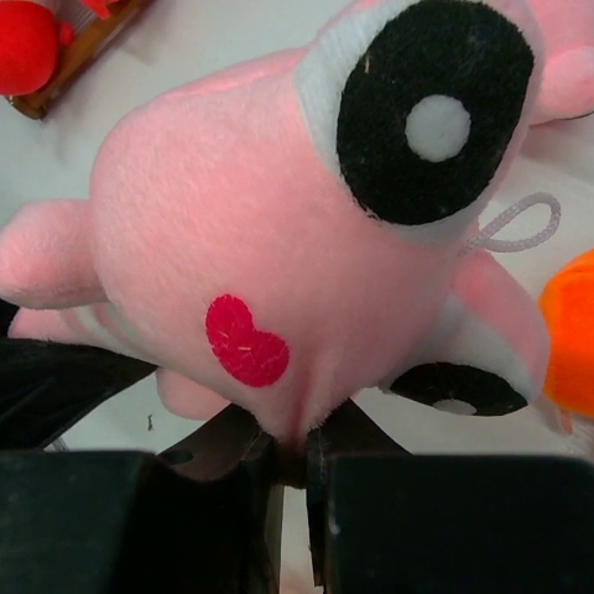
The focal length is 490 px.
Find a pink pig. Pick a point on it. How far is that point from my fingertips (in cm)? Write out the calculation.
Where the fingertips would meet: at (301, 363), depth ≈ 14.9 cm
Pink pig: at (264, 246), depth ≈ 8.2 cm
Ahead = object depth − fingertip depth = 8.2 − 14.9 = -6.7 cm
Right of the fingertips ≈ -0.4 cm
Down from the fingertips ≈ -2.8 cm
Distance = √(ahead² + right² + down²) = √((-6.7)² + (-0.4)² + (-2.8)²) = 7.3 cm
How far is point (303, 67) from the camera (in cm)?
7.5
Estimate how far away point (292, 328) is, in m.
0.087
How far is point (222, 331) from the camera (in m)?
0.088
